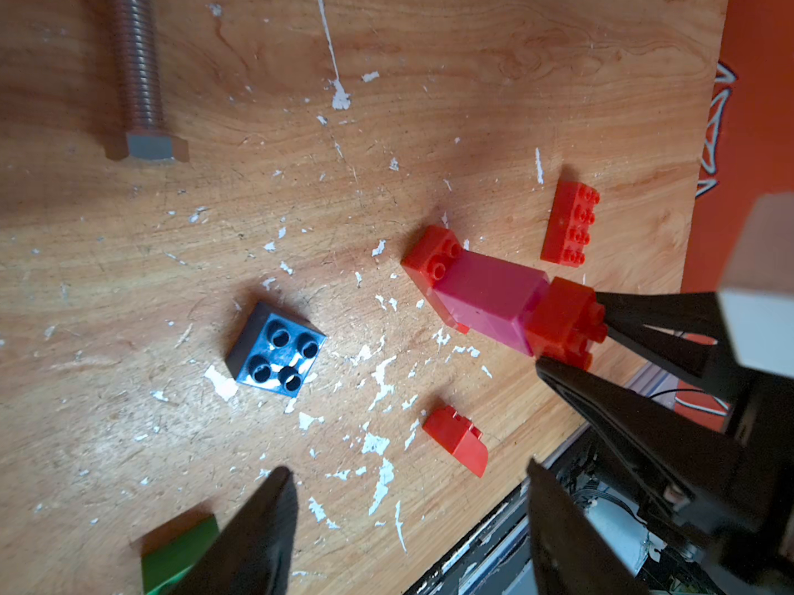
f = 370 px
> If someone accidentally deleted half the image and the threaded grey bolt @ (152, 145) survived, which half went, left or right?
Right
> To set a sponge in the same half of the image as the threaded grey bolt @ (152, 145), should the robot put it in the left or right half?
Left
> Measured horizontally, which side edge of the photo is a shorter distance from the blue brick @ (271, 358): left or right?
Left
